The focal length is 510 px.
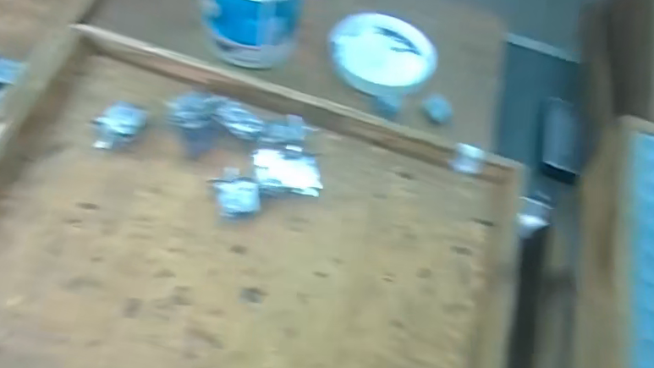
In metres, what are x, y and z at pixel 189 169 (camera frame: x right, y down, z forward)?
(-0.139, -0.015, 0.515)

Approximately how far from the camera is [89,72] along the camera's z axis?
20.47 inches

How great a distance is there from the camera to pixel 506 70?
26.81 inches

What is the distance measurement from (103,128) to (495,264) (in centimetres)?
40.6

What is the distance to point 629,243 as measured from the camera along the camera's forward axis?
0.40m

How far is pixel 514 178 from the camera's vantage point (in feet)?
1.73

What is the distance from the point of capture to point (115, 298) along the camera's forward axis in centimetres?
45.4

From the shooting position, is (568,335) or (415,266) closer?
(568,335)

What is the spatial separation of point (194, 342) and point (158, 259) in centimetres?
8.4

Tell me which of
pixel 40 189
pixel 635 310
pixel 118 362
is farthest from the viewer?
pixel 40 189

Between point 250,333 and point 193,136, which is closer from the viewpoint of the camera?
point 250,333

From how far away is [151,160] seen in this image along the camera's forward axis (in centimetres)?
51.0

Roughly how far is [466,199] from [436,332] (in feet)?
0.46

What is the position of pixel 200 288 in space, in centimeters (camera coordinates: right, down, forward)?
(-11.6, 9.7, 46.9)

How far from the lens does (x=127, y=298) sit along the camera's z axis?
0.46 metres

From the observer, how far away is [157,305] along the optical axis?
457 millimetres

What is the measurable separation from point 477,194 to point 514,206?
4.0cm

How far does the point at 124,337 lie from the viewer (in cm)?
44.4

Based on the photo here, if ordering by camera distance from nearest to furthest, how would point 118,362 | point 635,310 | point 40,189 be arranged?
point 635,310, point 118,362, point 40,189

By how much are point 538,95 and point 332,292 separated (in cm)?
40.6

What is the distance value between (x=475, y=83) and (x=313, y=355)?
1.328ft

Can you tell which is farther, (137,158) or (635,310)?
(137,158)

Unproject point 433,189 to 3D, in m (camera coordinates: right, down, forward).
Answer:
(0.112, 0.006, 0.532)
